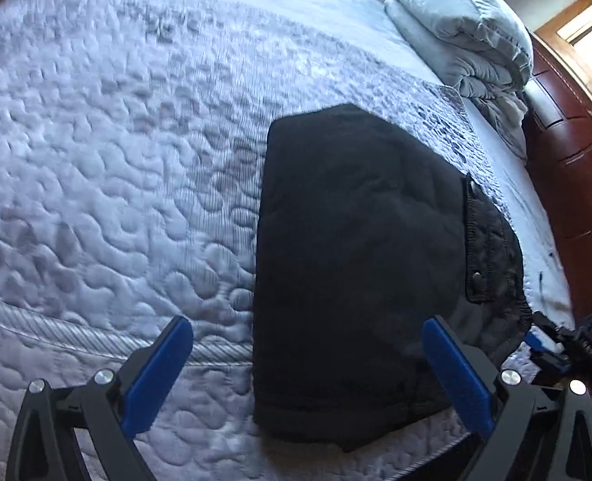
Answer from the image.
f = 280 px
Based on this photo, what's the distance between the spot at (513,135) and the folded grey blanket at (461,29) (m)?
0.540 m
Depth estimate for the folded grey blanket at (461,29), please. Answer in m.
0.671 m
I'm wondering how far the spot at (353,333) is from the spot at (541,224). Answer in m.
1.045 m
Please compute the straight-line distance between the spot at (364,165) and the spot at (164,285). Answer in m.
0.175 m
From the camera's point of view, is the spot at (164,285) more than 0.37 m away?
no
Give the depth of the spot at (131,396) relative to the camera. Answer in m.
0.064 m
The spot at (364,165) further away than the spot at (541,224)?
no
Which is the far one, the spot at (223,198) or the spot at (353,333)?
the spot at (223,198)
